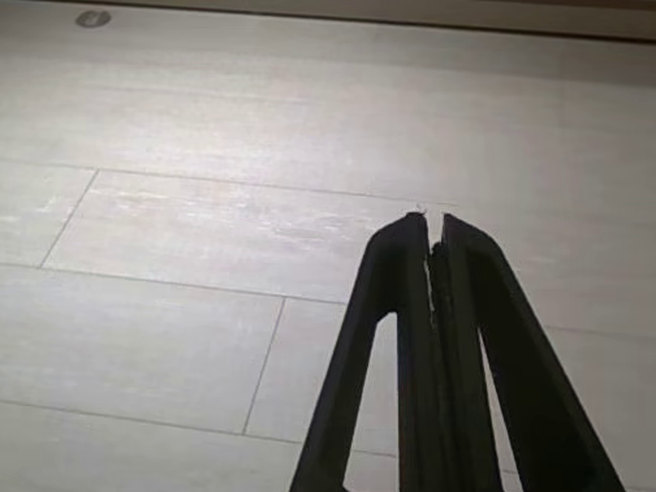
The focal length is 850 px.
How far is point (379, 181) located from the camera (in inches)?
45.90

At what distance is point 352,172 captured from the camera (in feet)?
3.88

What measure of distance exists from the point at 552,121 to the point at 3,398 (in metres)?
0.84

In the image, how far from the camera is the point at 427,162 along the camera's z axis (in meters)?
1.20

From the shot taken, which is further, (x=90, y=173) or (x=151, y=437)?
(x=90, y=173)

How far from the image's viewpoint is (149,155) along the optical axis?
4.023 ft

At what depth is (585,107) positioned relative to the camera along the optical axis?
1.27 m

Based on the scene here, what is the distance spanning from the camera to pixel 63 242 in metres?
1.10

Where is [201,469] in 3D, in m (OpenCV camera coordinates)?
(-0.128, 0.226, 0.856)

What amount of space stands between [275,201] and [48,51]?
559 mm

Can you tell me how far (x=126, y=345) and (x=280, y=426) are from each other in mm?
214

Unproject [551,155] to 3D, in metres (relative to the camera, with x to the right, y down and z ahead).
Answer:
(0.317, -0.128, 1.194)

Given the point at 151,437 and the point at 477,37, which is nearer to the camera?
the point at 151,437

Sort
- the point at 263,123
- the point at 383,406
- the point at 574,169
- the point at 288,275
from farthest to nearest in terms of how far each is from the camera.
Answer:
the point at 263,123, the point at 574,169, the point at 288,275, the point at 383,406

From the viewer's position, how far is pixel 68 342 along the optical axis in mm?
983

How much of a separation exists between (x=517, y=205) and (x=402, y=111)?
0.26 metres

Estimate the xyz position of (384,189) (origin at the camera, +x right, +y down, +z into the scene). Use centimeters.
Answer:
(7.8, -7.7, 115.6)

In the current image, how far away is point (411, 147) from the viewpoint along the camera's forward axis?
1220 millimetres

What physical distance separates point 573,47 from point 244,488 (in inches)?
36.76

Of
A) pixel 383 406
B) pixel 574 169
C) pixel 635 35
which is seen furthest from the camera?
pixel 635 35

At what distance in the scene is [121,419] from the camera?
0.90m

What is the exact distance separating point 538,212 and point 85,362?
59.7cm

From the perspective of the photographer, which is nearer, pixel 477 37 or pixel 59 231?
pixel 59 231
